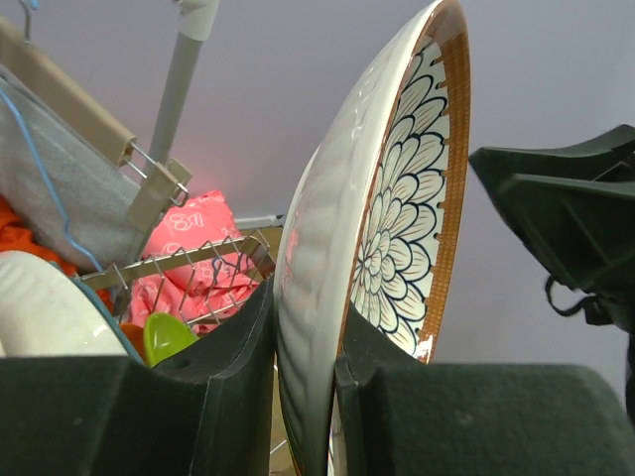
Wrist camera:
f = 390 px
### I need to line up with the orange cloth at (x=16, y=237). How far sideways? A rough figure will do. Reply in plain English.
The side-to-side move that centers the gripper on the orange cloth at (x=16, y=237) is 258mm to the left.

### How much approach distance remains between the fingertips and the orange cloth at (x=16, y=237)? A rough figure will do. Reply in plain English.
The remaining forward travel before the fingers are even with the orange cloth at (x=16, y=237) is 136mm.

